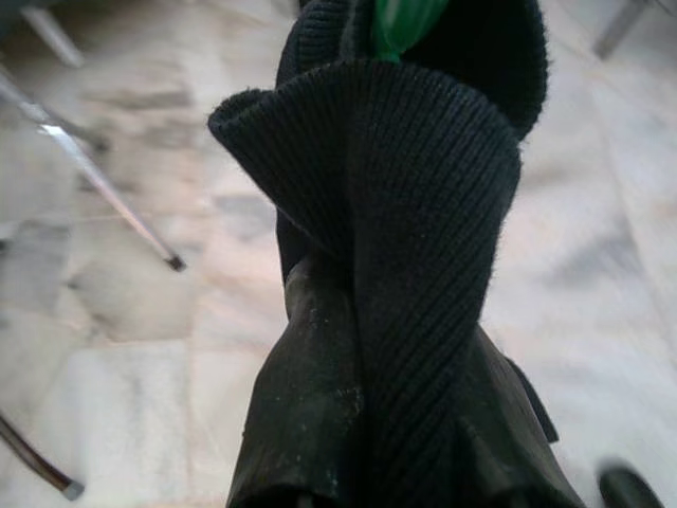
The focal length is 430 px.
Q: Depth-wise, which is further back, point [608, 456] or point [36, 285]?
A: Point [36, 285].
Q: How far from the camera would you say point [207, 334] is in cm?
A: 81.7 centimeters.
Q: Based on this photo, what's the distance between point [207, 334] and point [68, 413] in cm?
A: 30.1 centimeters.
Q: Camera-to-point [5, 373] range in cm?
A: 84.1 centimeters.
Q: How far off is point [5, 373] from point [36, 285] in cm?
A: 18.3 centimeters.
